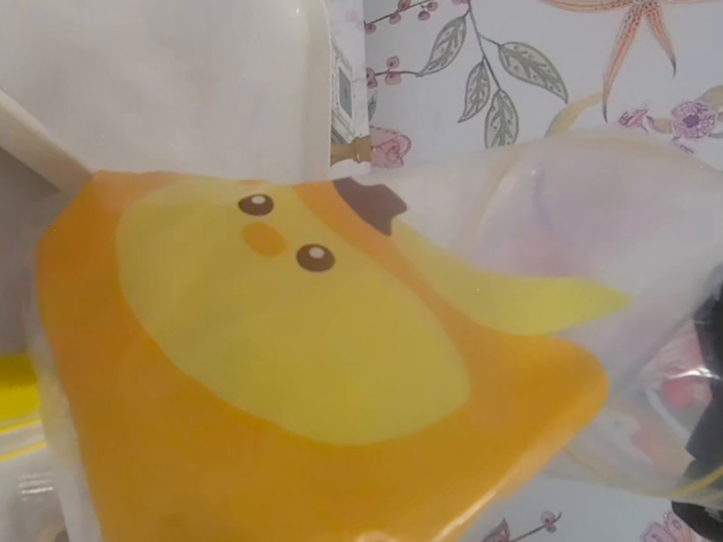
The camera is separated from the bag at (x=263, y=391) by 10.7 cm.
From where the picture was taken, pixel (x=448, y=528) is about 10.1 cm away.
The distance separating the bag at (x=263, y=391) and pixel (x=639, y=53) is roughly 75.9 cm.
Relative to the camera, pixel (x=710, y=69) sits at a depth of 75.9 cm.
